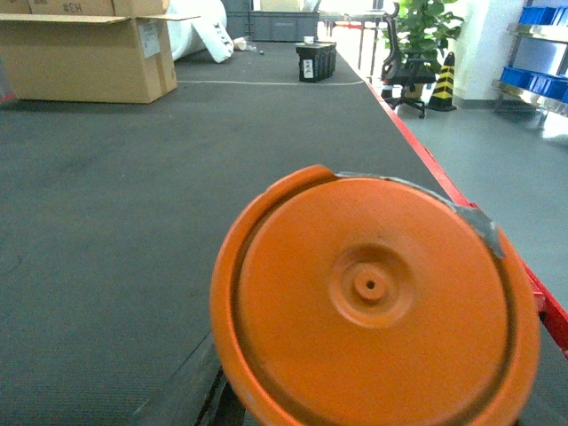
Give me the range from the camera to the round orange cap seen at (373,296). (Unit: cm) 6.8
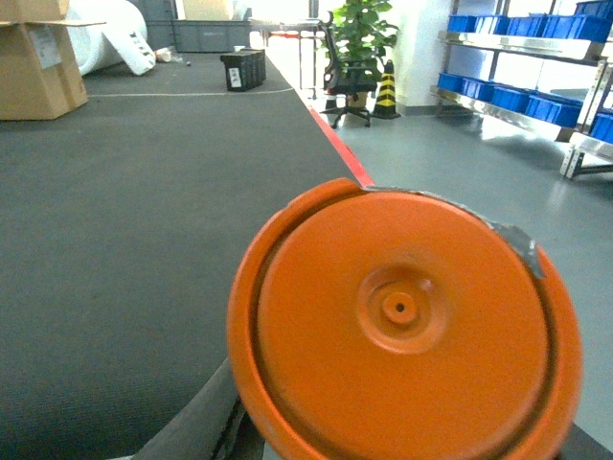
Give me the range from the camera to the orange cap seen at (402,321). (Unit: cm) 6.8
